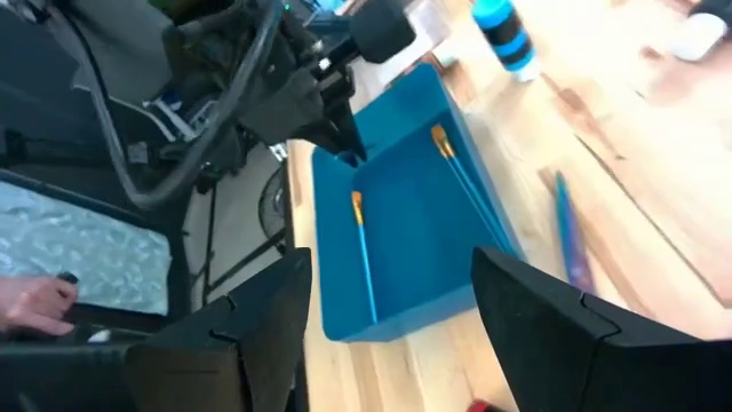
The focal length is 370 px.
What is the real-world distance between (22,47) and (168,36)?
3.279 m

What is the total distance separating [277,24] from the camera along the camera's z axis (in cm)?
23.1

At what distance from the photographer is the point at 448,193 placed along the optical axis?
0.392 m

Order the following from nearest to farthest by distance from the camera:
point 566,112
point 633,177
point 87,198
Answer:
point 633,177
point 566,112
point 87,198

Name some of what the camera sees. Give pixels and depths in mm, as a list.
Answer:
- blue bottle (503,34): 332 mm

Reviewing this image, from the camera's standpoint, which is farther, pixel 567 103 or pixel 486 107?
pixel 486 107

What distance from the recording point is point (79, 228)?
84.52 inches

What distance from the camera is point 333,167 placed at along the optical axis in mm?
485

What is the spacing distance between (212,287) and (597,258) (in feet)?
7.598

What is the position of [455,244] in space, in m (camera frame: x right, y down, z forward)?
(0.089, 0.040, 0.362)

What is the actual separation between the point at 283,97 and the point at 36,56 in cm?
326.7

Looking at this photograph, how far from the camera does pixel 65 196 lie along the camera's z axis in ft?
7.365

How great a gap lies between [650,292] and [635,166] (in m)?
0.098

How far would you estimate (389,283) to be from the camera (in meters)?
0.396

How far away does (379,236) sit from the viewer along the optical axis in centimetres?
43.3

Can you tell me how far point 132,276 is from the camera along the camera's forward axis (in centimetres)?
215.5

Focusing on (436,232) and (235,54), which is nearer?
(235,54)

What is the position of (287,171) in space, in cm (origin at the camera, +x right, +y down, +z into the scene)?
(-13.0, -5.4, 63.7)
